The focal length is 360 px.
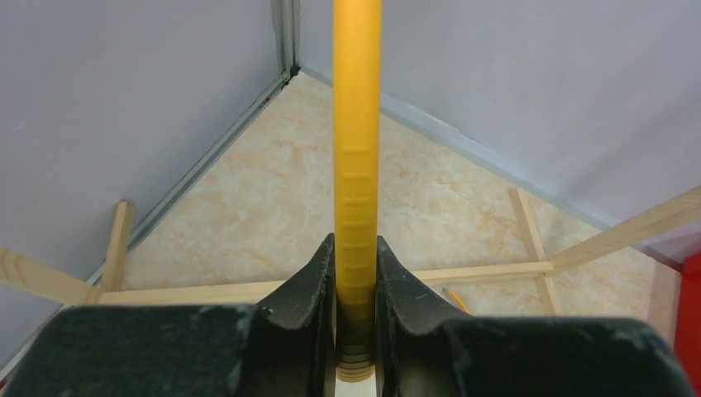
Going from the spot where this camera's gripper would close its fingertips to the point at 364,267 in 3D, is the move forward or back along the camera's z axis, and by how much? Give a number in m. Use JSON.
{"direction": "back", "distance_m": 0.049}

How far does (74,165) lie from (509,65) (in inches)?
21.93

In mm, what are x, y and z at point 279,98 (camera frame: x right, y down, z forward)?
(-135, -177, 627)

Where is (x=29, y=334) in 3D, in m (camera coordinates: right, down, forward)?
(-0.397, 0.165, 0.429)

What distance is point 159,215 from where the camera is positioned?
51.4 centimetres

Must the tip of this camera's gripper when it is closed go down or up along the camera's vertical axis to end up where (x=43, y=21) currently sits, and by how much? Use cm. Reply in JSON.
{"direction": "up", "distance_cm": 16.8}

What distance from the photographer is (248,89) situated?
2.044ft

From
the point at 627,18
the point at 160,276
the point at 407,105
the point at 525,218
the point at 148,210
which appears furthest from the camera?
the point at 407,105

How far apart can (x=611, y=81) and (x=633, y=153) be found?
12.4 cm

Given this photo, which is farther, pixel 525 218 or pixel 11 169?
pixel 525 218

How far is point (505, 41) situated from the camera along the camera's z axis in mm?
474

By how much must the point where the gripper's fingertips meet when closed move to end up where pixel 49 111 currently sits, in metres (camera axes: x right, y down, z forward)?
(-0.295, -0.103, 0.190)

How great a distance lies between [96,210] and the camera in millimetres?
453

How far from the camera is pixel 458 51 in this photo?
51.8 centimetres

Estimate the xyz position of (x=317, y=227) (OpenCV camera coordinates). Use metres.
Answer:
(-0.058, 0.042, 0.528)

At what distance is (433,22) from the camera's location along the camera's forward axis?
19.75 inches

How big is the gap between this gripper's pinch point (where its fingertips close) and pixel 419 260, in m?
0.394

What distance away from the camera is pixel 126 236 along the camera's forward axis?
1.566 ft

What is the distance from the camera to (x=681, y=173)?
0.487 meters

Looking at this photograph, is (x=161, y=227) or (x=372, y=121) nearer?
(x=372, y=121)

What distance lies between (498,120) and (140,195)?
21.91 inches

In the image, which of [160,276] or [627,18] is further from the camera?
[160,276]

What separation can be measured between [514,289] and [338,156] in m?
0.514

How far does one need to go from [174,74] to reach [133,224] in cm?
21.5

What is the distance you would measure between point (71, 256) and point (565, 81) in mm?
685

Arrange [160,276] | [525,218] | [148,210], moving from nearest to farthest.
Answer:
[160,276] < [148,210] < [525,218]

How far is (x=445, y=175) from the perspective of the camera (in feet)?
1.957
